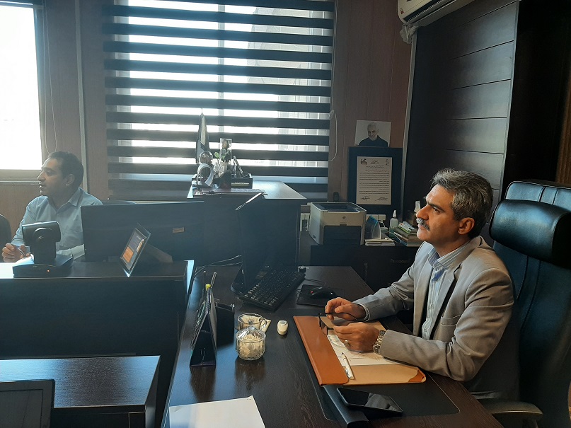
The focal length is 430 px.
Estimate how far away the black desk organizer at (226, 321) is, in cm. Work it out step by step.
Opposite edges: (223, 303), (224, 346)
True span ≈ 14.7 cm
Span in the image = √((224 - 223)² + (346 - 303)²) = 43 px
Distance from the camera = focal length × true span / span in the image = 430 × 14.7 / 43 = 147.0 cm
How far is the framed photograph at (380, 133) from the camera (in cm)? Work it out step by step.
Opposite edges: (355, 133), (390, 133)
True span ≈ 29.4 cm
Span in the image = 390 - 355 = 35 px
Distance from the camera = focal length × true span / span in the image = 430 × 29.4 / 35 = 361.2 cm
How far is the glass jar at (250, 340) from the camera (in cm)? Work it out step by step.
Opposite edges: (250, 324), (250, 361)
True span ≈ 11.5 cm
Span in the image = 361 - 324 = 37 px
Distance from the camera = focal length × true span / span in the image = 430 × 11.5 / 37 = 133.6 cm
